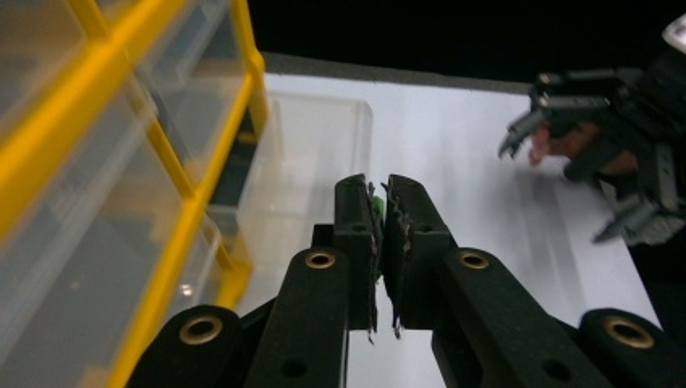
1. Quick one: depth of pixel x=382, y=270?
Around 0.099 metres.
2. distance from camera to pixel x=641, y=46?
Around 1.187 metres.
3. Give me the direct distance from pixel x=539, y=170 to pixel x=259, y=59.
Around 0.311 metres.
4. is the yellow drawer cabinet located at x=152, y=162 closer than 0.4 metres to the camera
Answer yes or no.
Yes.
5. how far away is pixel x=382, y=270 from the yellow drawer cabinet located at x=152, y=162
Around 0.127 metres.
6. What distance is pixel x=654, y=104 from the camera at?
Around 0.248 metres.
